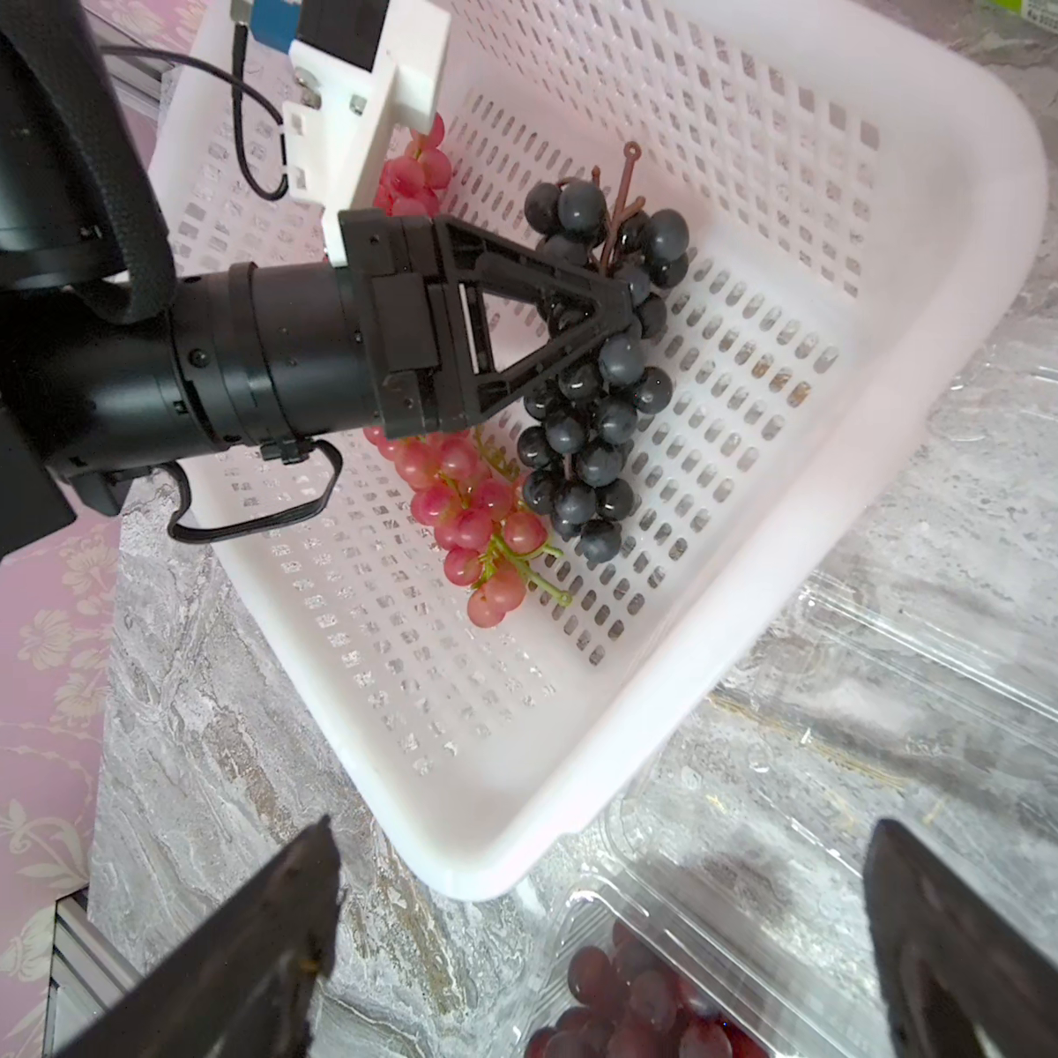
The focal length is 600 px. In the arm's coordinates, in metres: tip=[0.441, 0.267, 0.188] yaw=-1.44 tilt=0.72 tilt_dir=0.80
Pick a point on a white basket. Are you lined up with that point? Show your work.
White basket: pixel (846, 156)
Spot straight below the gripper: (794, 683)
Gap right in the picture ≈ 0.033 m
Gap up in the picture ≈ 0.153 m
Picture right, in the arm's axes = (cos(yaw), sin(yaw)) = (cos(-1.44), sin(-1.44)) = (0.130, -0.991)
Picture up, in the arm's axes = (-sin(yaw), cos(yaw)) = (0.991, 0.130)
Move = gap right * picture right + gap up * picture up = 0.033 * (0.130, -0.991) + 0.153 * (0.991, 0.130) = (0.156, -0.013) m
Goal = tip + move = (0.441, 0.267) + (0.156, -0.013) = (0.597, 0.254) m
Distance to move = sqrt(0.156^2 + (-0.013)^2) = 0.157 m
Lined up (within 0.02 m)? 0.157 >= 0.02, so no
